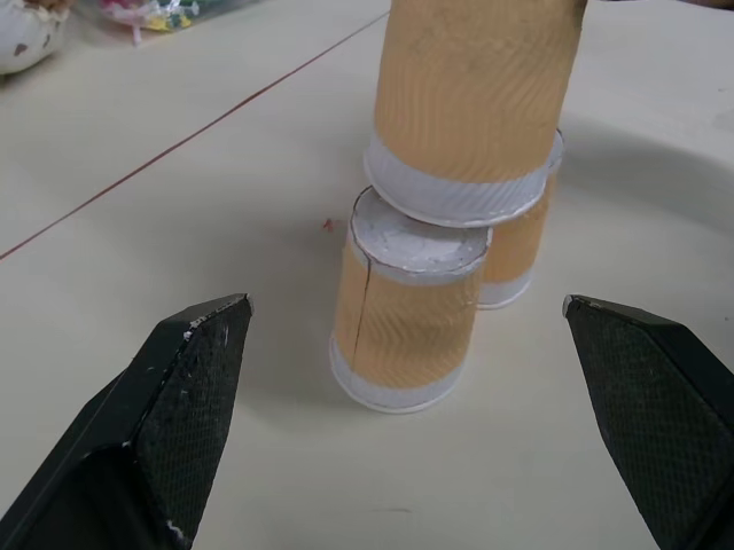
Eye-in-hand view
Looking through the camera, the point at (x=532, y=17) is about 11.1 cm away.
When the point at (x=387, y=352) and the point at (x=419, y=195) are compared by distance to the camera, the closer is the point at (x=419, y=195).
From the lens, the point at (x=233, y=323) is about 8.8 cm away.
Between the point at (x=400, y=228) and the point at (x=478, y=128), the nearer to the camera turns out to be the point at (x=478, y=128).
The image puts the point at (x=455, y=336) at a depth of 17.4 cm.
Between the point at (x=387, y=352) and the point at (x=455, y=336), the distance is 2.7 cm.
